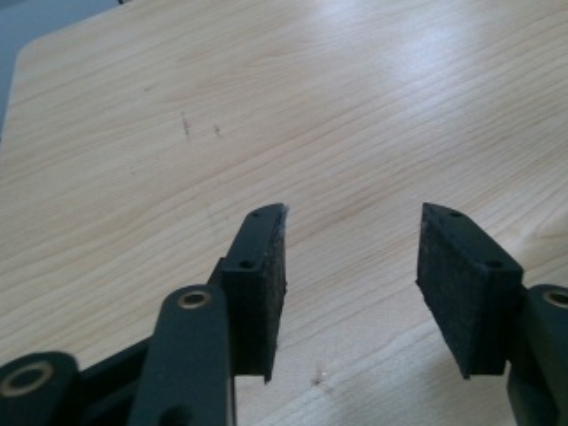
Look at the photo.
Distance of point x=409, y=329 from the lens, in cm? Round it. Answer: That's 16 centimeters.
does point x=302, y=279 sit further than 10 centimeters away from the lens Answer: Yep.
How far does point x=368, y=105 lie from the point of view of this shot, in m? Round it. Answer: I'd estimate 0.25 meters.
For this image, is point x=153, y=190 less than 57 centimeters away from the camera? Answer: Yep.
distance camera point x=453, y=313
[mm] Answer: That's 83 millimeters.
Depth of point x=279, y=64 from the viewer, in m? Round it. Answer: Estimated at 0.30 meters.
